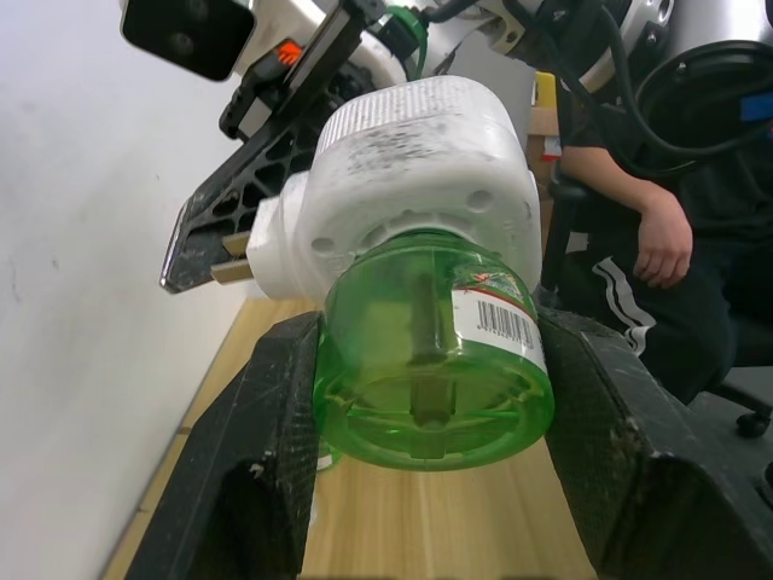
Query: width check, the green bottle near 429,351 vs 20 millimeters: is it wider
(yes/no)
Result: Yes
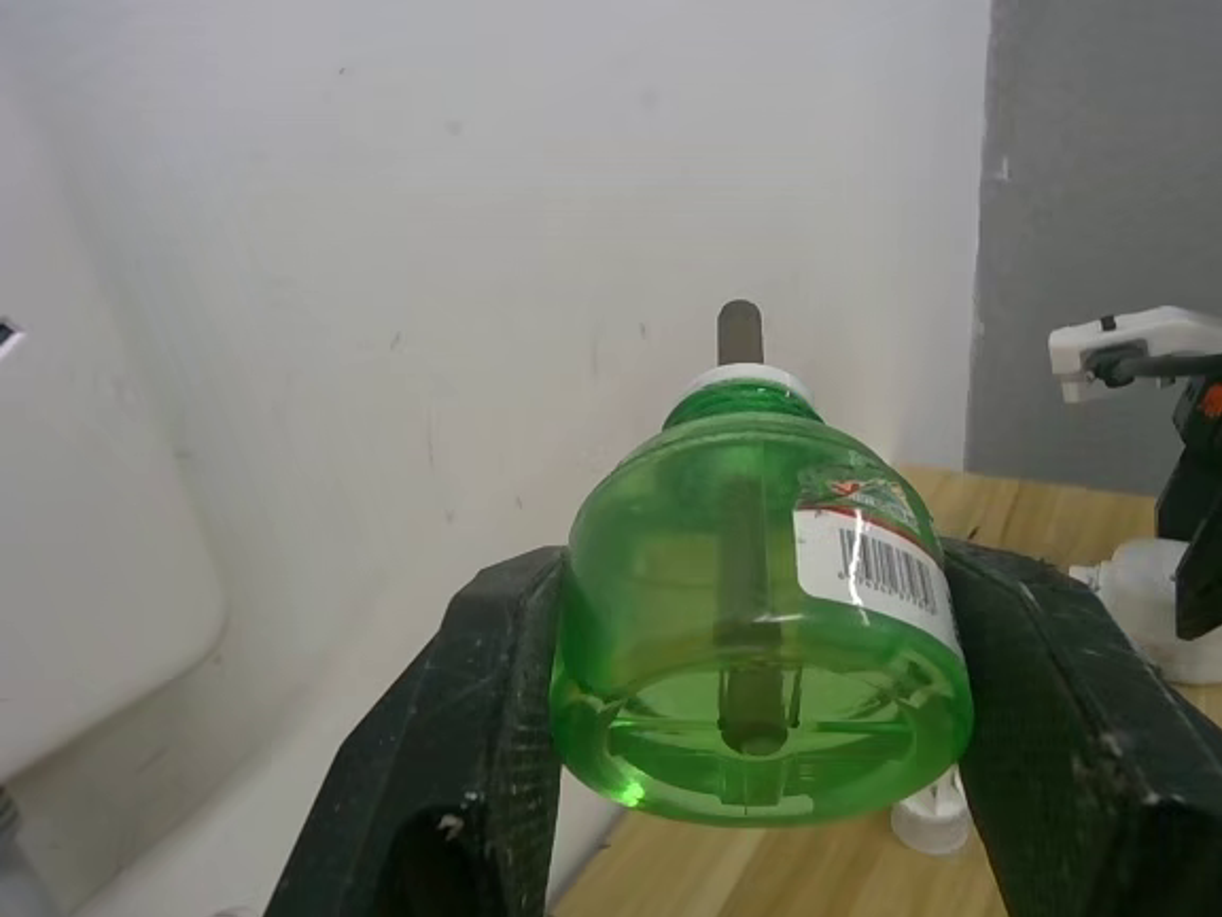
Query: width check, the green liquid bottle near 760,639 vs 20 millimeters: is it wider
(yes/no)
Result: Yes
